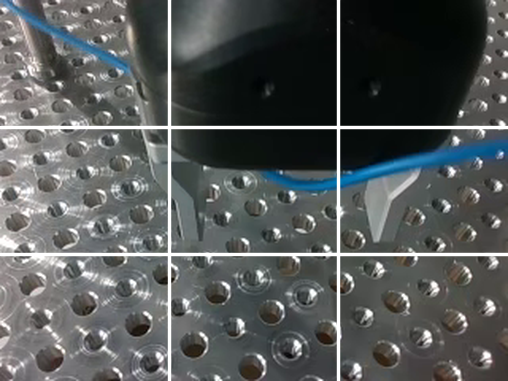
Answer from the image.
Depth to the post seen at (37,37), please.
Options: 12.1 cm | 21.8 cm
21.8 cm
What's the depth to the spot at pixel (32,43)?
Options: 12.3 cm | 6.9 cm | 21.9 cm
21.9 cm
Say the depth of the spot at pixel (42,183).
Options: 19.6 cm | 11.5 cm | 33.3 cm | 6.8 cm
19.6 cm
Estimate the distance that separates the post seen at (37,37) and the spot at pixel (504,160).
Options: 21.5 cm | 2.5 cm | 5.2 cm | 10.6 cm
21.5 cm
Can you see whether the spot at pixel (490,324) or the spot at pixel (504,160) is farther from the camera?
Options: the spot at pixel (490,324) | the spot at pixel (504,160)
the spot at pixel (504,160)
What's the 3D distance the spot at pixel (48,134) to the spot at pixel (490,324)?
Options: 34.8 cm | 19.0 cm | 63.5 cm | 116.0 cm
19.0 cm
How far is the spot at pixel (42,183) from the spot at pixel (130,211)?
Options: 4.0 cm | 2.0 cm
4.0 cm
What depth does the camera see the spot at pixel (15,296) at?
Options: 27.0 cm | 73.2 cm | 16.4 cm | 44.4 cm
16.4 cm
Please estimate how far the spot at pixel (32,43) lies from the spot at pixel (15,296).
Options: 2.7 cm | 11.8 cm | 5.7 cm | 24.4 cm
11.8 cm
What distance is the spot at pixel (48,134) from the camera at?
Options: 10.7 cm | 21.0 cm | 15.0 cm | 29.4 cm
21.0 cm
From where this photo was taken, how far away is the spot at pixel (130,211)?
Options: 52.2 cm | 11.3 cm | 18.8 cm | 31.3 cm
18.8 cm
